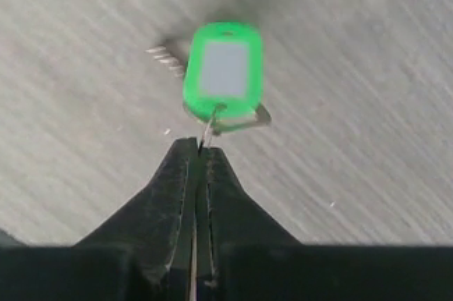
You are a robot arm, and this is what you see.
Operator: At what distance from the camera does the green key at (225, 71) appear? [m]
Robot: around 0.154 m
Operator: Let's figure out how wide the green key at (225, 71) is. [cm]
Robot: around 2.1 cm
